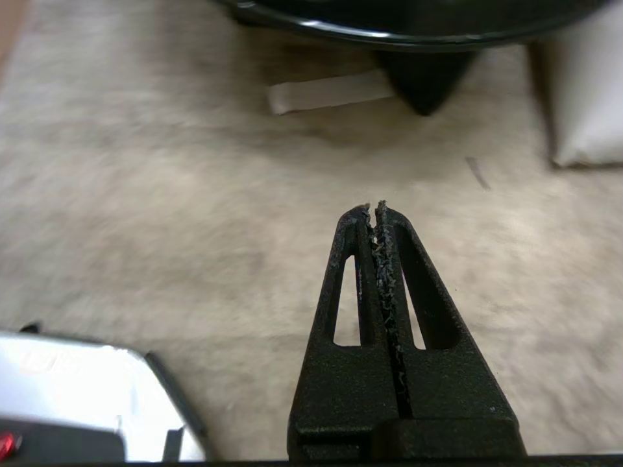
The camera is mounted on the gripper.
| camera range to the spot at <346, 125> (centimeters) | 91.4 |
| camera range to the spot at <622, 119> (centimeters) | 80.2 |
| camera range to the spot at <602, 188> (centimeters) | 87.9 |
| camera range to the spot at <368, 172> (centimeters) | 87.4 |
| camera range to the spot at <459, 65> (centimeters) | 73.8 |
